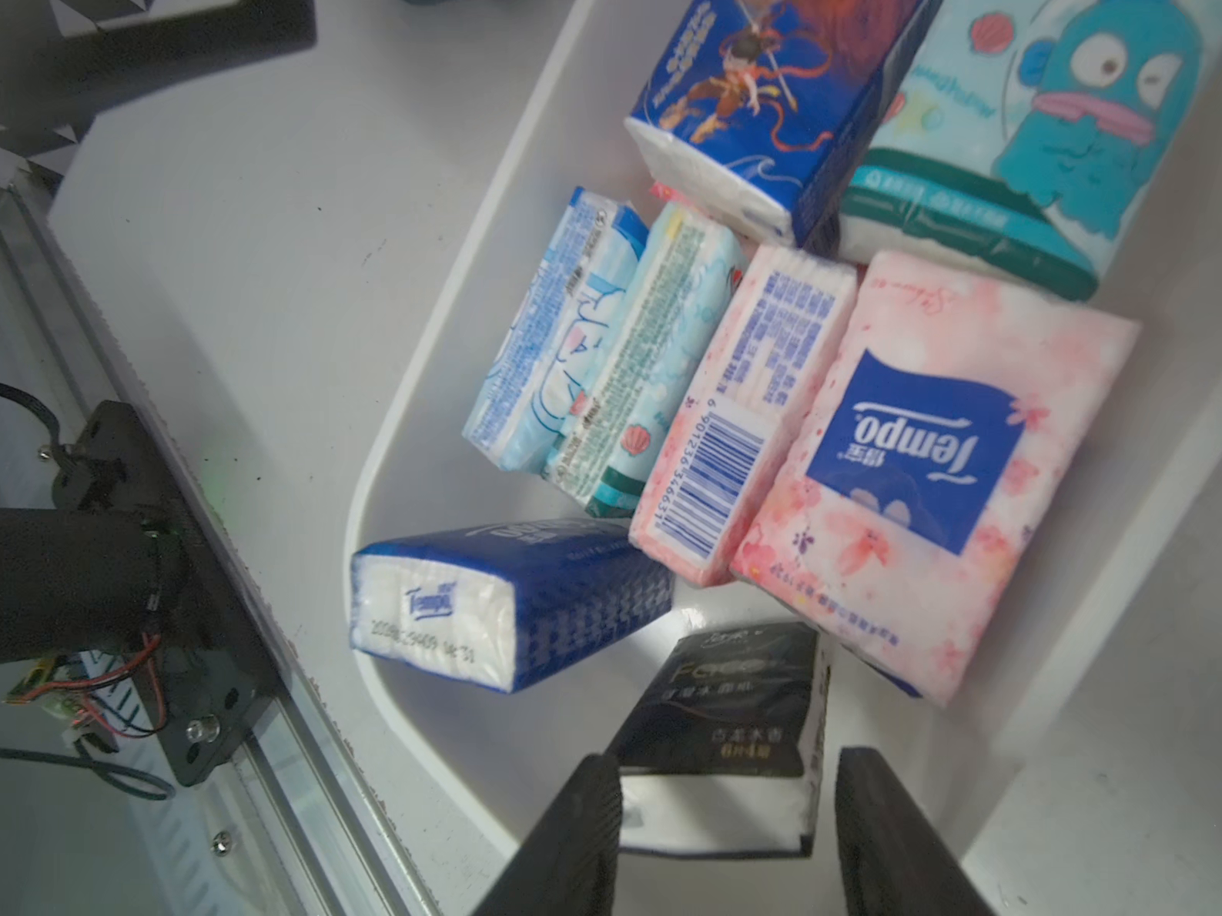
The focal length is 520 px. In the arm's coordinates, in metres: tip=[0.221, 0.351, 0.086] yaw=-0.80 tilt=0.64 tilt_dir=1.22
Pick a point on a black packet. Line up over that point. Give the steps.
Black packet: pixel (725, 687)
Going straight down, the gripper lands at: (705, 768)
Error right in the image ~ -0.004 m
Error up in the image ~ 0.005 m
Image right, in the arm's axes = (cos(yaw), sin(yaw)) = (cos(-0.80), sin(-0.80)) = (0.697, -0.717)
Image up, in the arm's axes = (-sin(yaw), cos(yaw)) = (0.717, 0.697)
Move = error right * image right + error up * image up = -0.004 * (0.697, -0.717) + 0.005 * (0.717, 0.697) = (0.001, 0.006) m
New position = tip + move = (0.221, 0.351) + (0.001, 0.006) = (0.222, 0.357) m
Distance to move = sqrt(0.001**2 + 0.006**2) = 0.006 m
Lined up before moving (within 0.02 m)? 0.006 < 0.02, so yes
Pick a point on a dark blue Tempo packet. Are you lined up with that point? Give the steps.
Dark blue Tempo packet: pixel (510, 609)
Going straight down, the gripper lands at: (705, 768)
Error right in the image ~ -0.039 m
Error up in the image ~ 0.026 m
Image right, in the arm's axes = (cos(yaw), sin(yaw)) = (cos(-0.80), sin(-0.80)) = (0.697, -0.717)
Image up, in the arm's axes = (-sin(yaw), cos(yaw)) = (0.717, 0.697)
Move = error right * image right + error up * image up = -0.039 * (0.697, -0.717) + 0.026 * (0.717, 0.697) = (-0.009, 0.046) m
New position = tip + move = (0.221, 0.351) + (-0.009, 0.046) = (0.212, 0.397) m
Distance to move = sqrt((-0.009)**2 + 0.046**2) = 0.047 m
Lined up (within 0.02 m)? 0.047 >= 0.02, so no
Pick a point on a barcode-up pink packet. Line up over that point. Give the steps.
Barcode-up pink packet: pixel (742, 425)
Going straight down, the gripper lands at: (705, 768)
Error right in the image ~ 0.004 m
Error up in the image ~ 0.062 m
Image right, in the arm's axes = (cos(yaw), sin(yaw)) = (cos(-0.80), sin(-0.80)) = (0.697, -0.717)
Image up, in the arm's axes = (-sin(yaw), cos(yaw)) = (0.717, 0.697)
Move = error right * image right + error up * image up = 0.004 * (0.697, -0.717) + 0.062 * (0.717, 0.697) = (0.047, 0.040) m
New position = tip + move = (0.221, 0.351) + (0.047, 0.040) = (0.268, 0.391) m
Distance to move = sqrt(0.047**2 + 0.040**2) = 0.062 m
Lined up before moving (within 0.02 m)? 0.062 >= 0.02, so no
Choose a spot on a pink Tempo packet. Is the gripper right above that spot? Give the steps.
Pink Tempo packet: pixel (926, 473)
Going straight down, the gripper lands at: (705, 768)
Error right in the image ~ 0.039 m
Error up in the image ~ 0.050 m
Image right, in the arm's axes = (cos(yaw), sin(yaw)) = (cos(-0.80), sin(-0.80)) = (0.697, -0.717)
Image up, in the arm's axes = (-sin(yaw), cos(yaw)) = (0.717, 0.697)
Move = error right * image right + error up * image up = 0.039 * (0.697, -0.717) + 0.050 * (0.717, 0.697) = (0.063, 0.007) m
New position = tip + move = (0.221, 0.351) + (0.063, 0.007) = (0.284, 0.358) m
Distance to move = sqrt(0.063**2 + 0.007**2) = 0.063 m
Lined up (within 0.02 m)? 0.063 >= 0.02, so no
